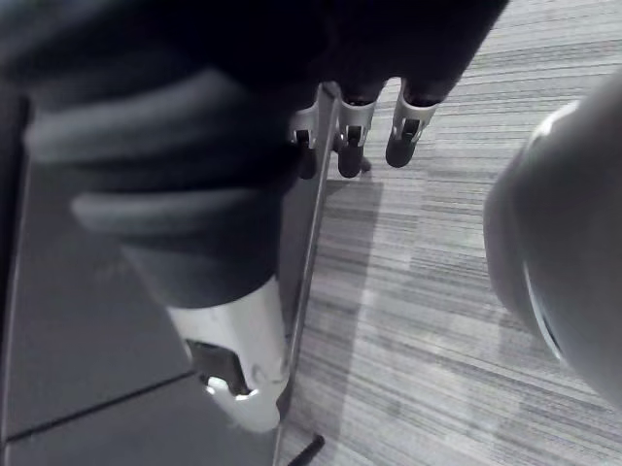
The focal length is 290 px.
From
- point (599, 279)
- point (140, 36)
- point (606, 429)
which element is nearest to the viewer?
point (140, 36)

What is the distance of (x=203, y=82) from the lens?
4.2 cm

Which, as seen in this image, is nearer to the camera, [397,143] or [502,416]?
[397,143]

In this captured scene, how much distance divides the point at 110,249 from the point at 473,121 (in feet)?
2.088

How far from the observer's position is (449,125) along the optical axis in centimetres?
59.1

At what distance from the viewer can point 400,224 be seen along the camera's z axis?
0.620 metres

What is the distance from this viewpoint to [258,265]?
0.220ft

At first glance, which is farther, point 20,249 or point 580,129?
point 20,249

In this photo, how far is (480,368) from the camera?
524mm

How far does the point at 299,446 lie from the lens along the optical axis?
0.709m

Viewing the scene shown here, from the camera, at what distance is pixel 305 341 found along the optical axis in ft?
2.373

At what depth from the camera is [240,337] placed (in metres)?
0.075

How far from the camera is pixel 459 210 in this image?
573 mm

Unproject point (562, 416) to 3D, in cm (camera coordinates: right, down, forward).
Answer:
(42.2, 28.2, 46.9)

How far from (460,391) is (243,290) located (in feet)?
2.027

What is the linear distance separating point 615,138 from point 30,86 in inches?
7.31

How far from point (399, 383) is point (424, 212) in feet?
1.158

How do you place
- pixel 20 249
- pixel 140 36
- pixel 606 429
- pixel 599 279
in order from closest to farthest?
1. pixel 140 36
2. pixel 599 279
3. pixel 20 249
4. pixel 606 429

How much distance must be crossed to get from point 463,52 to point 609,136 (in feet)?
0.342

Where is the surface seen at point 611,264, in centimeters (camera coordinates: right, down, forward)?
(13.3, 0.9, 12.4)

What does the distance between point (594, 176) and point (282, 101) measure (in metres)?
0.153

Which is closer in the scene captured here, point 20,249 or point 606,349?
point 606,349

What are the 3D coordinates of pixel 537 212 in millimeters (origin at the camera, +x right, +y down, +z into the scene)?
(133, -17, 165)
